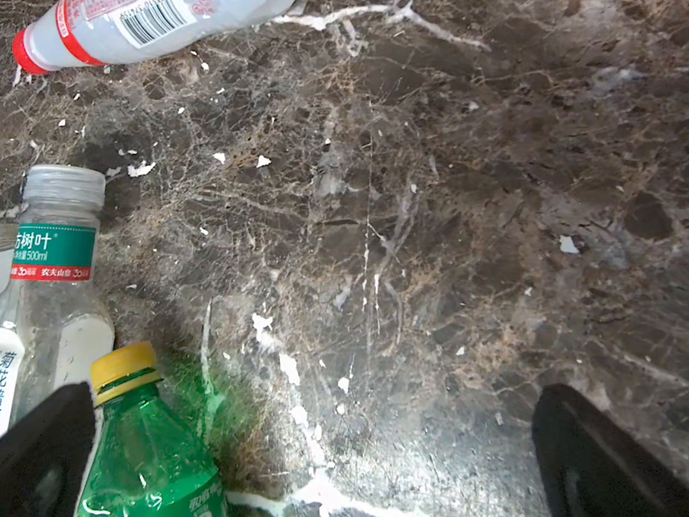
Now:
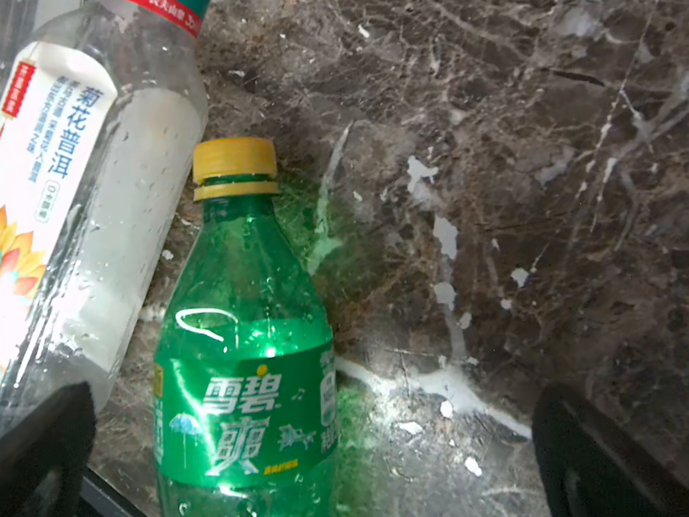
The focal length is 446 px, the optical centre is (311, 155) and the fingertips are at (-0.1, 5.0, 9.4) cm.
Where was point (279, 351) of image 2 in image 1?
[157, 508]
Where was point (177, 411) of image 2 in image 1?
out of view
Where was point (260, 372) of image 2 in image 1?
out of view
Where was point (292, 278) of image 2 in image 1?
[166, 445]
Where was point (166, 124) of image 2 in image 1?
[71, 354]
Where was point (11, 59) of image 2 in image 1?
out of view
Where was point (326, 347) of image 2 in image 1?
[198, 493]
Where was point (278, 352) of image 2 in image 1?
[155, 510]
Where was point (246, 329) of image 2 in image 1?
[129, 499]
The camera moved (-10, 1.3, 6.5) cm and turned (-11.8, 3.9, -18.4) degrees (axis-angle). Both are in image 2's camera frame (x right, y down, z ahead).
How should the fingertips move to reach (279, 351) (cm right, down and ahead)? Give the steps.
Same point in image 1: (157, 508)
Lens distortion: small
Without the rotation = (157, 508) rotated by (11.8, -3.9, 18.4) degrees = (60, 325)
Disparity in x = 60 − 279 = -219 px
Pixels from centre = 60 − 311 = -251 px
Depth = (focal length × move right − pixels from centre × move ahead) / disparity = (446 × (-10) − (-251) × 6.5) / (-219) = (-4460 − (-1631.5)) / (-219) = -2828.5 / (-219) = 12.9 cm
Right of the camera ≈ -0.9 cm
Down from the camera ≈ 5.3 cm
From the fingertips = (right, down, depth) − fingertips = (-0.9, 5.3, 12.9) − (-0.1, 5.0, 9.4) = (-0.8, 0.3, 3.5) cm
Would closing now pinch that exact spot? no
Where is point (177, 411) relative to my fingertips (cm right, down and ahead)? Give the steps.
Same point in image 1: out of view, so can't triangulate
Depth ≈ 12.9 cm
Right of the camera ≈ -3.9 cm
Down from the camera ≈ 6.9 cm
From the fingertips = (right, down, depth) − fingertips = (-3.9, 6.9, 12.9) − (-0.1, 5.0, 9.4) = (-3.8, 1.9, 3.5) cm
Would closing now pinch that exact spot? no
